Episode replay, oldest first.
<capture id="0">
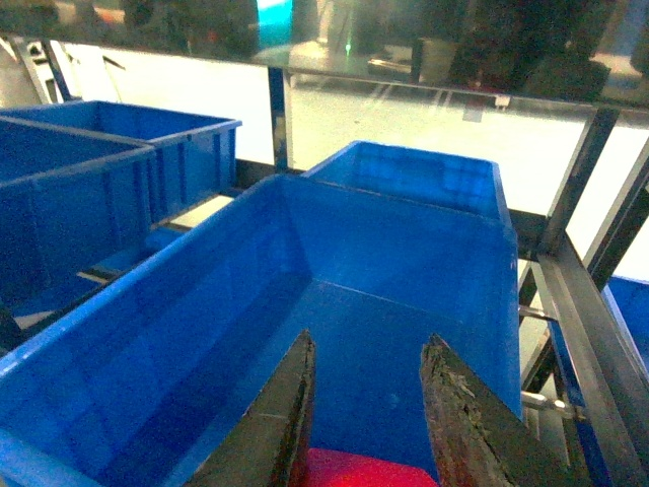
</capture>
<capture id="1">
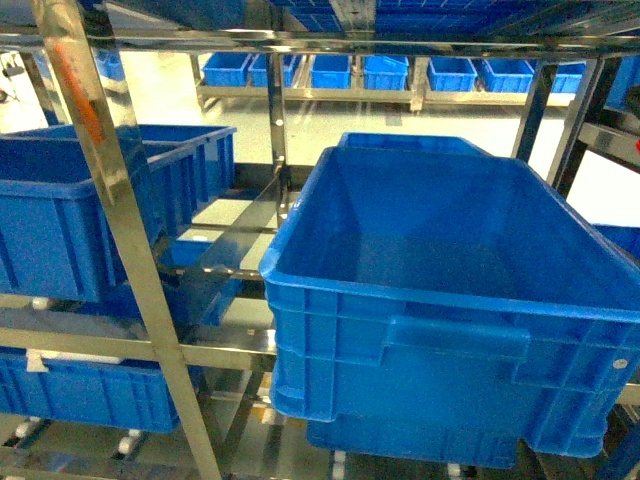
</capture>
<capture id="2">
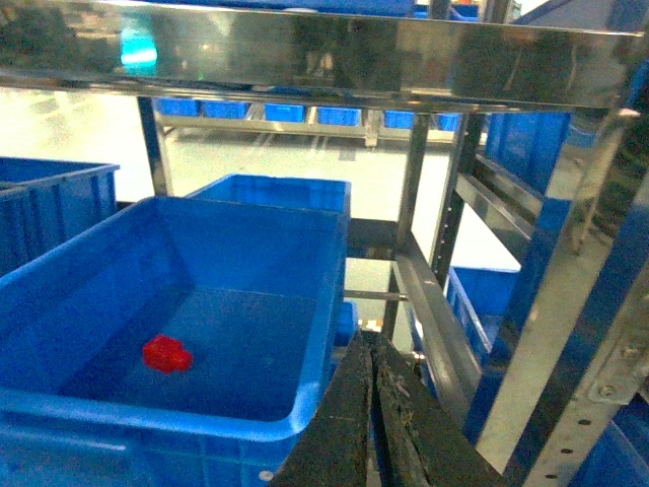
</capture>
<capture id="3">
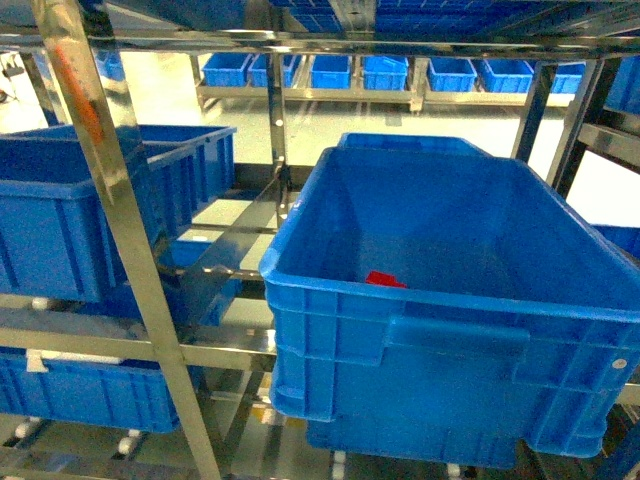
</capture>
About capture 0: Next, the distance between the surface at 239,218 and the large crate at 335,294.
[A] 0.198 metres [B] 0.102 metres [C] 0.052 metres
A
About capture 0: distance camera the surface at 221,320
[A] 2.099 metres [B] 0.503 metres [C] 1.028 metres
B
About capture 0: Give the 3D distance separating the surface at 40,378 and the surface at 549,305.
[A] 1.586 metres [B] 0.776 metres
B
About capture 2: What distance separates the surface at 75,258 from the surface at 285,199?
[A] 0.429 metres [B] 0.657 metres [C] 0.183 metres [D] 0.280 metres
B
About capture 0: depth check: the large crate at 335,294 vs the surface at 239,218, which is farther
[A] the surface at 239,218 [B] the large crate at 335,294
B
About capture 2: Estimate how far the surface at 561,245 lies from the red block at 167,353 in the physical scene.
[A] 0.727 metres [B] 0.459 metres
B
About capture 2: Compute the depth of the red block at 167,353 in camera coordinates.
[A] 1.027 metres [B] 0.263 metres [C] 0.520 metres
C
